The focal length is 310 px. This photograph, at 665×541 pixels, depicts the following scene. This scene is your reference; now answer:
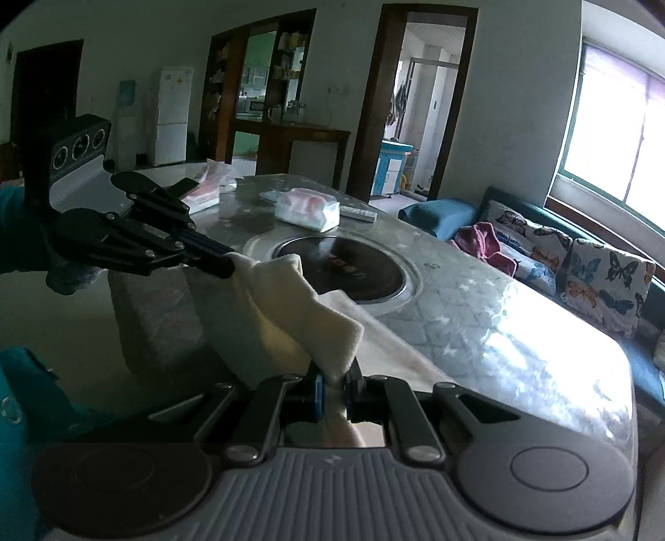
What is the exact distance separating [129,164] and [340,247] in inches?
178.89

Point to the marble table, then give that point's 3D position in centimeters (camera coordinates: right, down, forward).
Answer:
(499, 325), at (28.2, 6.0, 46.5)

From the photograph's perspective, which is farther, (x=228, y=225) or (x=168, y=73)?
(x=168, y=73)

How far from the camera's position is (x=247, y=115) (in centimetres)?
432.0

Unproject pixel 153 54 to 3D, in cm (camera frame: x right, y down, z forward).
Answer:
(-251.2, -329.5, 279.1)

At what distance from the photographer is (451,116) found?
1.89 metres

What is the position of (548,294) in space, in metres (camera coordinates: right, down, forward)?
(1.212, 0.029, 1.427)

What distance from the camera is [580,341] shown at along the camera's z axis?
1.527 ft

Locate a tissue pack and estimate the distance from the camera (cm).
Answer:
(308, 208), 63.4 cm

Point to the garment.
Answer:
[291, 308]

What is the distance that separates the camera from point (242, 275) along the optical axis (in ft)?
0.68

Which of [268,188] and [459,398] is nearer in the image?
[459,398]

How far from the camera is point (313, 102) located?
103.88 inches

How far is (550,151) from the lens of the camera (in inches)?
59.43

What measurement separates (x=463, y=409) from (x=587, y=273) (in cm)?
197.6

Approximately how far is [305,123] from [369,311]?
270.8cm

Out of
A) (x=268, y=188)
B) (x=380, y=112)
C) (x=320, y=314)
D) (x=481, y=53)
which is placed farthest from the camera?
(x=380, y=112)

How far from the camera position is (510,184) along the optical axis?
1780 millimetres

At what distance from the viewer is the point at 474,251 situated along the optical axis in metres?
1.48

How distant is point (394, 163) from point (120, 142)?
12.418 ft

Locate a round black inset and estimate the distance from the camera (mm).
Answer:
(345, 266), 550 mm
